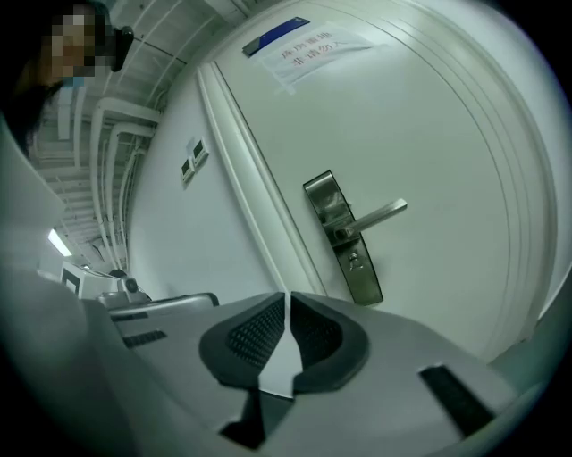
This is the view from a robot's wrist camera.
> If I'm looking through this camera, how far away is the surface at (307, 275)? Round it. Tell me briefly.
Depth: 0.33 meters.
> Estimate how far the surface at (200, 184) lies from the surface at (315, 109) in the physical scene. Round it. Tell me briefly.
Close to 0.46 meters.
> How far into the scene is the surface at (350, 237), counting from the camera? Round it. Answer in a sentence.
I'd say 0.27 meters.
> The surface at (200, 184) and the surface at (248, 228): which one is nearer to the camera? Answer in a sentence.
It's the surface at (248, 228).
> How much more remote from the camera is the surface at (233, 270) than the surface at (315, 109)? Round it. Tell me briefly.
Estimated 0.18 meters.
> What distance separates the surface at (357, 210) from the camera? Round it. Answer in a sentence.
The surface at (357, 210) sits about 0.26 meters away.
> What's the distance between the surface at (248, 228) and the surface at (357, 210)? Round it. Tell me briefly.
Somewhere around 0.29 meters.
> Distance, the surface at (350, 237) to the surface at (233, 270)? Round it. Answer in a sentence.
It's about 0.38 meters.
